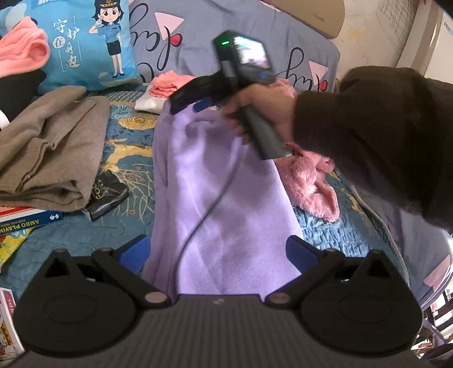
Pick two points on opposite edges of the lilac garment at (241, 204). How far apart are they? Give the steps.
Actual span: about 18.6 cm
Endpoints: (155, 198), (292, 209)
Span in pixels = sqrt((292 - 155)^2 + (209 - 198)^2) = 137 px
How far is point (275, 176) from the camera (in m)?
0.299
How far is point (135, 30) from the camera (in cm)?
51.9
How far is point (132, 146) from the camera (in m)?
0.352
